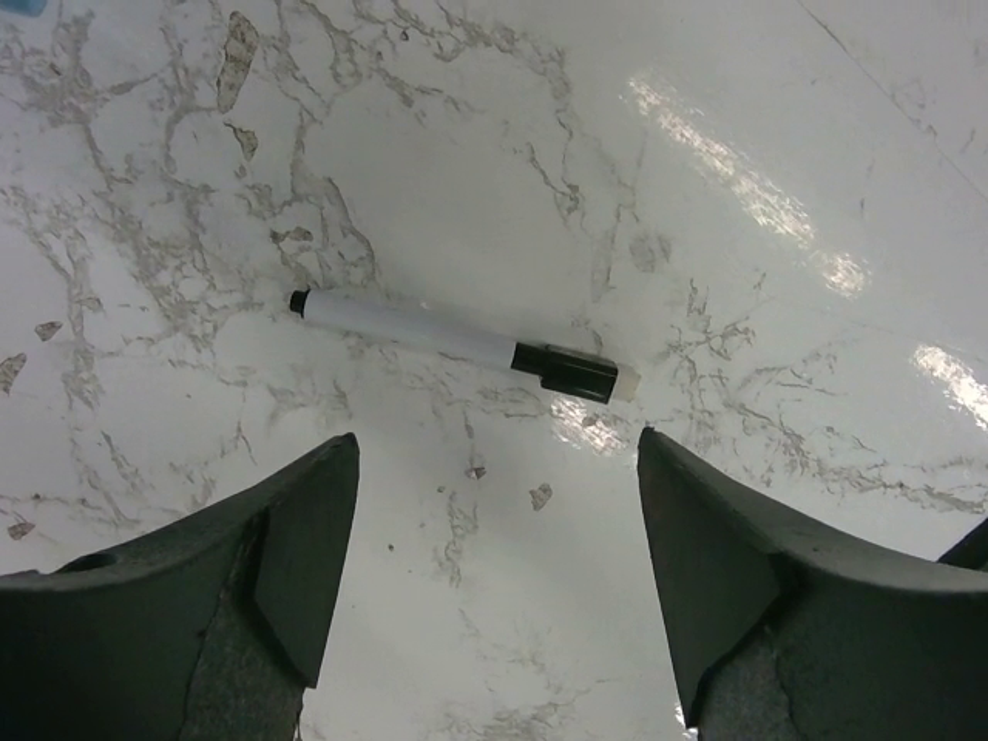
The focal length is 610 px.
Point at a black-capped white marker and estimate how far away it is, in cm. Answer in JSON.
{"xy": [567, 371], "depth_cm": 19.1}
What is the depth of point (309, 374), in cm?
20.2
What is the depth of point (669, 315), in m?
0.198
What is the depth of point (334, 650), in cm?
23.8
